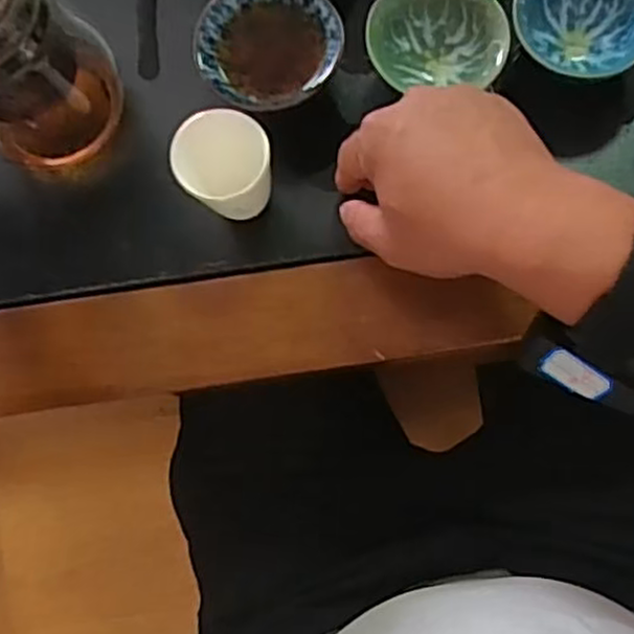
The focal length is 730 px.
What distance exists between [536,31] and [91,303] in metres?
0.321

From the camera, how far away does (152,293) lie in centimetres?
45.9

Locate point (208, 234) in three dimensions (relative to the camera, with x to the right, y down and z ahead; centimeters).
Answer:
(-6.3, -4.8, 47.2)

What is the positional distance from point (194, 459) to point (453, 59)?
0.361 meters

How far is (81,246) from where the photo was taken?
0.493 m

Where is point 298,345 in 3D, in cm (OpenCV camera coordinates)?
(-0.8, 1.9, 44.7)

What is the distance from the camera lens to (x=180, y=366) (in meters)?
0.456

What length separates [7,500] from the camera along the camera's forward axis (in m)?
1.201

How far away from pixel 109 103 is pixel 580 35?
30.3 centimetres

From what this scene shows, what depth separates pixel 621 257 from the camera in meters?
0.299

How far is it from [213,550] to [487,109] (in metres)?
0.403

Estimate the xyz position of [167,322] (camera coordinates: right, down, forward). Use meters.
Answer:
(-0.085, 0.006, 0.455)

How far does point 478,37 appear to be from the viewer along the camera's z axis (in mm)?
461

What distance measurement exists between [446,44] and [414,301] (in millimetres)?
168

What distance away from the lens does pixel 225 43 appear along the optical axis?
47.3 centimetres

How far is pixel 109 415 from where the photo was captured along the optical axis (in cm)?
118.0

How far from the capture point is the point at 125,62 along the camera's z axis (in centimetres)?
50.8
